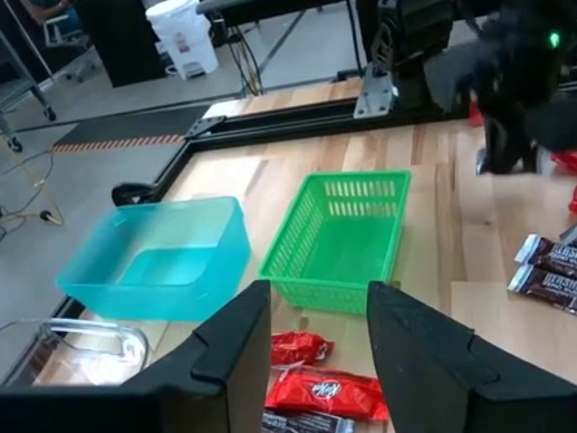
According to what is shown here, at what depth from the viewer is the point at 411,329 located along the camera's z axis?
78 millimetres

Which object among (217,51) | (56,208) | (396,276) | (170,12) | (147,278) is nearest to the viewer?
(396,276)

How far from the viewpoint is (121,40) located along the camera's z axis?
3937mm

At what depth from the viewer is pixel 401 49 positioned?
1.686ft

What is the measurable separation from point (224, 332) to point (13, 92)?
4.681m

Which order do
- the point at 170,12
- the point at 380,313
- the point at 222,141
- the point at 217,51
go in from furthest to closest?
1. the point at 217,51
2. the point at 170,12
3. the point at 222,141
4. the point at 380,313

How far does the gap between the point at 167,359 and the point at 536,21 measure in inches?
14.47

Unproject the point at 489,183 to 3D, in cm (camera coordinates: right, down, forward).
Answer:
(21.6, -3.5, 45.4)

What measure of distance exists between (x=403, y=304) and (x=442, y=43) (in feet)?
1.683

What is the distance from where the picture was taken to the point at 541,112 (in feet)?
1.051

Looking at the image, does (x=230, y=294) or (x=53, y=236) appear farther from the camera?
(x=53, y=236)

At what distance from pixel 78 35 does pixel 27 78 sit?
2.510 feet

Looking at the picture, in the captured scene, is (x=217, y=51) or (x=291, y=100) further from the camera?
(x=217, y=51)

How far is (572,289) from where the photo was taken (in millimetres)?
324

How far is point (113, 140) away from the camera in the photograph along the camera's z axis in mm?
3274

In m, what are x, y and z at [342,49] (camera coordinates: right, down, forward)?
(0.417, -1.280, 3.257)

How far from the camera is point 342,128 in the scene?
617 mm

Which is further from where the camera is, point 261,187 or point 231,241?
point 261,187

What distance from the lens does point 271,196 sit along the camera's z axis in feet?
1.821

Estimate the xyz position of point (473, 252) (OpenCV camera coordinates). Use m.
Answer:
(0.172, 0.033, 0.391)

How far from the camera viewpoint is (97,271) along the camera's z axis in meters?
0.482

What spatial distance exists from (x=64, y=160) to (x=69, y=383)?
10.831 feet

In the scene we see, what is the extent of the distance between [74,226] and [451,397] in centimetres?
269.8
